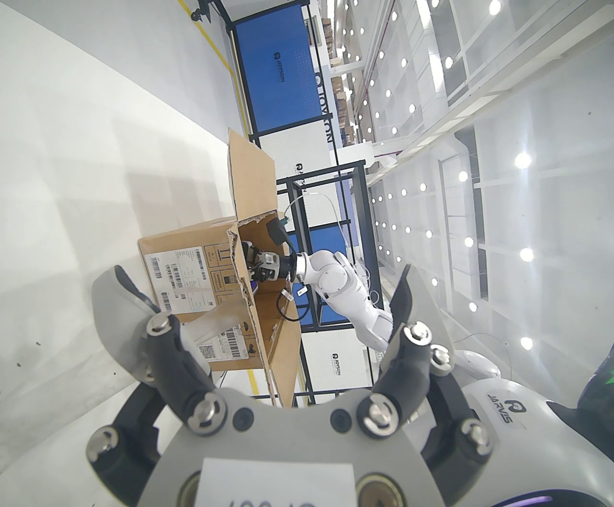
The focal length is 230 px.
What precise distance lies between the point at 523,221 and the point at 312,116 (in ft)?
11.486

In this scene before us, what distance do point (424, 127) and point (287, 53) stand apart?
290.7 centimetres

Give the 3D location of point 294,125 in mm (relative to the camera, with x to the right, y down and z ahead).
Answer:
(10, -1789, 3074)

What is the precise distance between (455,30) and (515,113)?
64.10 inches

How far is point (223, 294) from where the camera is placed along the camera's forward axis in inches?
13.40

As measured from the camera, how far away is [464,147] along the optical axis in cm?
404.2

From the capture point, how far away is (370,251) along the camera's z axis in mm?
1122

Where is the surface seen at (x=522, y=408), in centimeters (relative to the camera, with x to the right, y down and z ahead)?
(41.8, 27.6, 37.9)

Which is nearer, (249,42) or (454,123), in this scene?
(249,42)

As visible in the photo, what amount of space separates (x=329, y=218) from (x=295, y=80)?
187.2 centimetres

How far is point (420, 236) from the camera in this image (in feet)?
18.002

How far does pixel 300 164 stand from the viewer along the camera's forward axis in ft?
10.356

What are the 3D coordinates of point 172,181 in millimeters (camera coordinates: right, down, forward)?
(-236, -148, 442)

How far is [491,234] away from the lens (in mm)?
3853

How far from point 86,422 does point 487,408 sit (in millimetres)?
623

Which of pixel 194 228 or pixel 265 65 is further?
pixel 265 65

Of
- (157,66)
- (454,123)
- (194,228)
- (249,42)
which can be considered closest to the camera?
(194,228)

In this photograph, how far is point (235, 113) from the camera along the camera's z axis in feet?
9.150

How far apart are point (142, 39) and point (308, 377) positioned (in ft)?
13.661

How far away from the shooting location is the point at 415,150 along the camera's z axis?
467.3 centimetres

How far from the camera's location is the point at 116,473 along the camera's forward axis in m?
0.057

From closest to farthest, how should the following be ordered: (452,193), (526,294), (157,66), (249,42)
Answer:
(157,66)
(249,42)
(526,294)
(452,193)

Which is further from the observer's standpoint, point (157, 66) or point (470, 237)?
point (470, 237)
